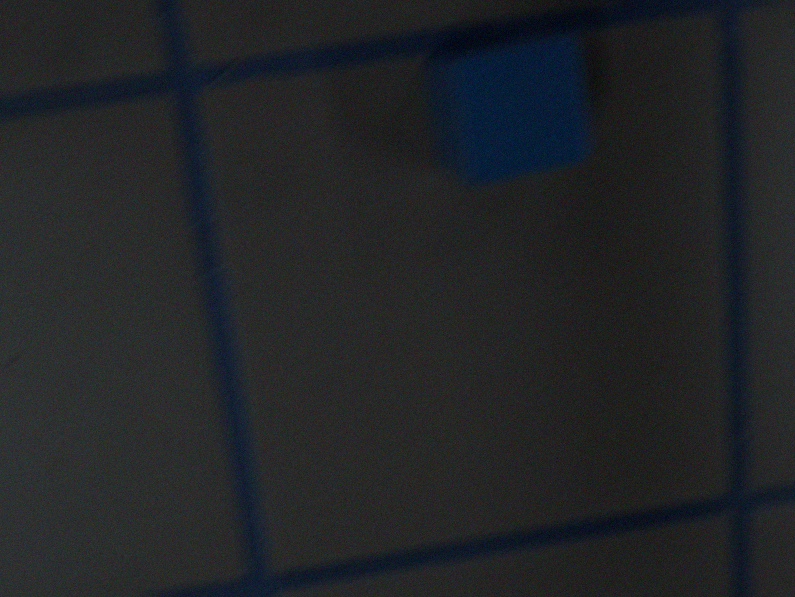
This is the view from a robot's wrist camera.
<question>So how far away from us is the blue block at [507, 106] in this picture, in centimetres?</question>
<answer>38.2</answer>
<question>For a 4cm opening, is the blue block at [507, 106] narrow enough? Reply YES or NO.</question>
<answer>NO</answer>
